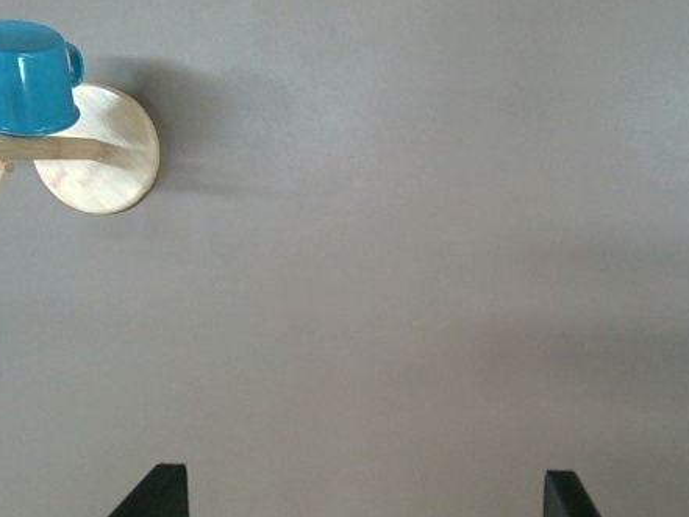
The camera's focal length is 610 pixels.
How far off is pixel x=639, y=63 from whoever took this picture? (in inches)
22.3 inches
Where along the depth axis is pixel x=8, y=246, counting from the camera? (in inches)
27.2 inches
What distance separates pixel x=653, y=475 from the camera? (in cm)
62.9 centimetres
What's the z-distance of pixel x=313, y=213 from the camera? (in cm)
63.7 centimetres
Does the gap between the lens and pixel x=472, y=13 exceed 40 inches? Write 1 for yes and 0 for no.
0
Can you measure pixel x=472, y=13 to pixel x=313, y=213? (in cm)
25.3 centimetres
